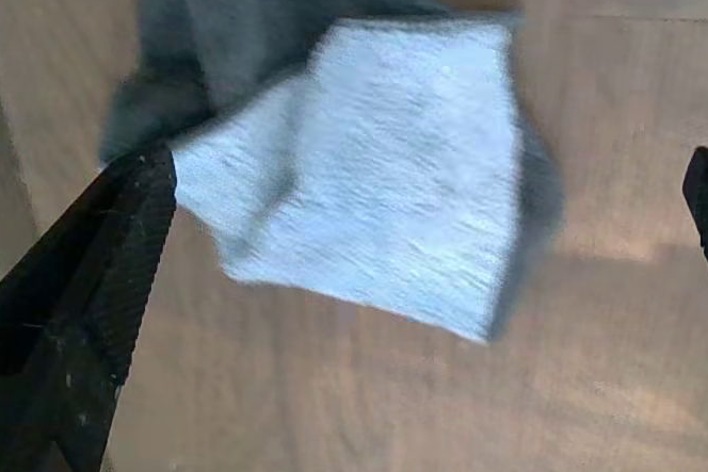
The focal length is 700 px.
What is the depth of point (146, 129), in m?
0.290
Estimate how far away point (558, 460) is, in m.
0.365
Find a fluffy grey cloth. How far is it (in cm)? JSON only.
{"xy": [318, 88], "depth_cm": 25.1}
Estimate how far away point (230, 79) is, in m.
0.262
